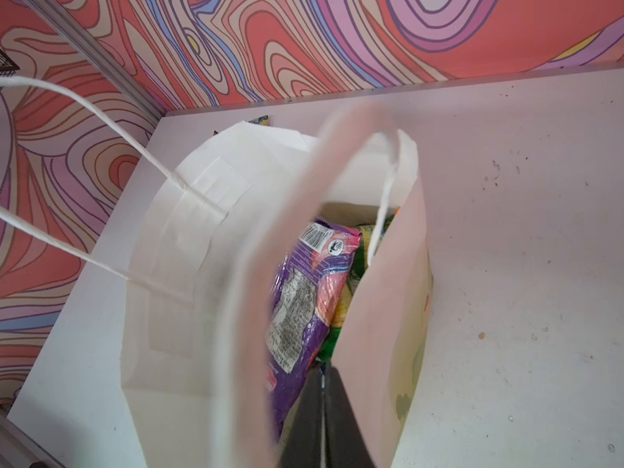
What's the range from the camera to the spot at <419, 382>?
31.1 centimetres
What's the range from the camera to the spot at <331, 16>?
45.4 centimetres
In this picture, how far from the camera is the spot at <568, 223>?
31.8 centimetres
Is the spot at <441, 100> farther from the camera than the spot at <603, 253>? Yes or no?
yes
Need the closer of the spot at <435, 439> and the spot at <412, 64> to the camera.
the spot at <435, 439>
